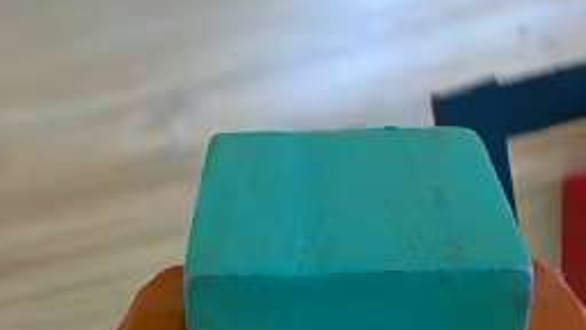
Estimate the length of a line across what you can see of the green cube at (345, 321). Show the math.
Real size: about 4.2 cm
Endpoints: (188, 321), (529, 321)
Size in pixels = 529 - 188 = 341 px
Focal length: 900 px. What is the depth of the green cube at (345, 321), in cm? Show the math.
Distance from the camera = focal length * real size / size in pixels = 900 * 4.2 / 341 = 11.1 cm
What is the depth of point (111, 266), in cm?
29.3
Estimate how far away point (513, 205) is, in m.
0.291
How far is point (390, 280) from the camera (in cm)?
10.8
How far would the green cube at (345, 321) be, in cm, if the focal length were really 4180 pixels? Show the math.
Distance from the camera = focal length * real size / size in pixels = 4180 * 4.2 / 341 = 51.5 cm
